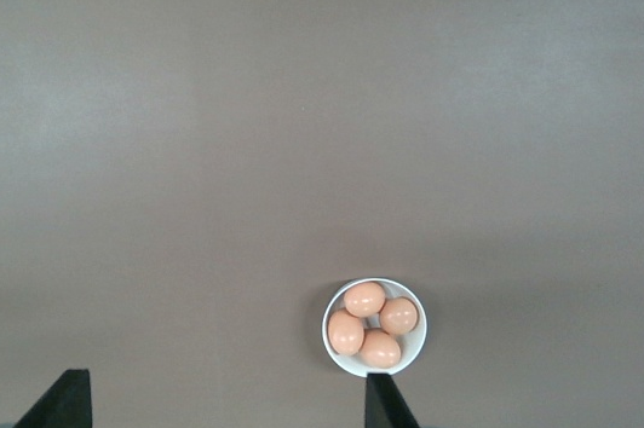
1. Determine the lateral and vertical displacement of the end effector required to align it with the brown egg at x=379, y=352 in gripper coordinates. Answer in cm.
You'd move 14.3cm right and 13.7cm down.
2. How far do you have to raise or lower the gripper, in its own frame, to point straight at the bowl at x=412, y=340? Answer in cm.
The gripper should go 13.3cm down.
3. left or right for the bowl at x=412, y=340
Right, judging by the image.
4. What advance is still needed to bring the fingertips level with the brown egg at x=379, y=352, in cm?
Roughly 34.2cm.
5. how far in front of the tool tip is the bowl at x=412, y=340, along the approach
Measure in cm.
It's 36.5cm.
